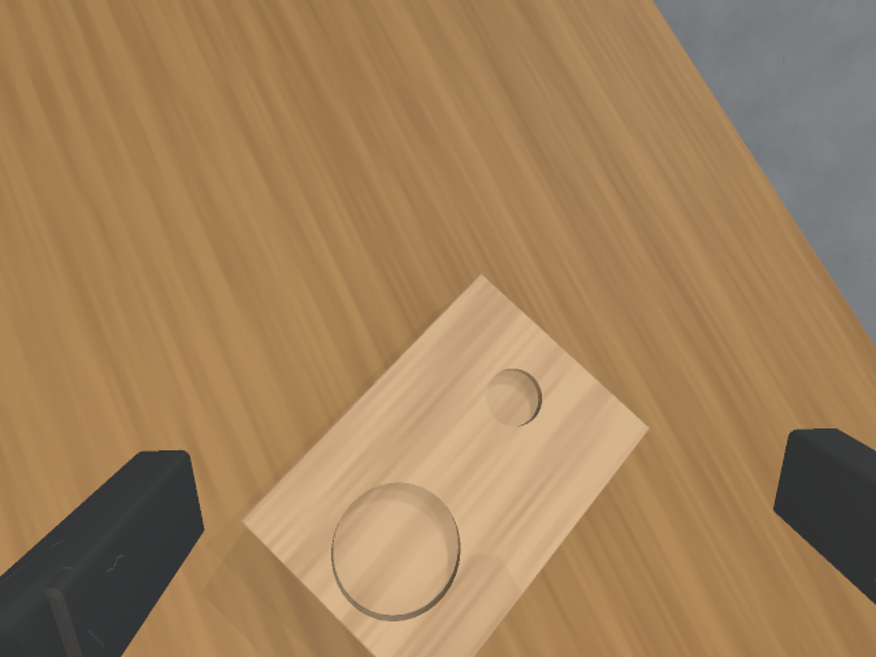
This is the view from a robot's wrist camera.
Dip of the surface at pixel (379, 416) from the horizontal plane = 0 degrees
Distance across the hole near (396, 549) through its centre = 1.5 inches
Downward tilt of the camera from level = 76 degrees
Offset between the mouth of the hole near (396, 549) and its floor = 0.2 inches
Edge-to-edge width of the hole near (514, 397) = 0.7 inches
